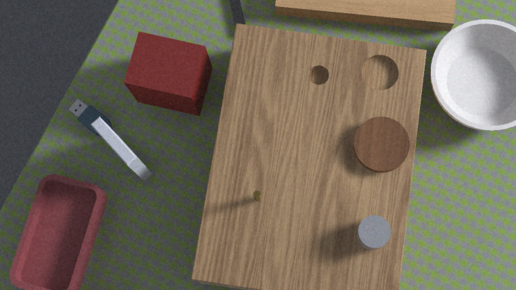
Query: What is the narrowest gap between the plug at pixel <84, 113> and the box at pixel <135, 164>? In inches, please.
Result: About 0.3in
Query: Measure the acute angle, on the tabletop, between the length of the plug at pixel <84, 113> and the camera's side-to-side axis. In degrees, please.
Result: About 38°
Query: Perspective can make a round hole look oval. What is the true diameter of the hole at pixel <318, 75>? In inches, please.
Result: About 0.6in
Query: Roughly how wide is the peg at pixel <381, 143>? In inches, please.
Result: About 1.6in
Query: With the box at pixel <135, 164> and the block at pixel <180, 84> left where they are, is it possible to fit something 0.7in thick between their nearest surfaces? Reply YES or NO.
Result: YES
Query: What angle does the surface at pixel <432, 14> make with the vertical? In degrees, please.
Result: About 90°
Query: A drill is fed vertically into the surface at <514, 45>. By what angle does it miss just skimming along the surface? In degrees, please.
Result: About 32°
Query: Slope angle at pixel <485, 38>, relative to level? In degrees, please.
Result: About 49°
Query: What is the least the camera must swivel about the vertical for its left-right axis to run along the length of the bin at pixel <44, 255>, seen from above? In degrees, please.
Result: About 75°
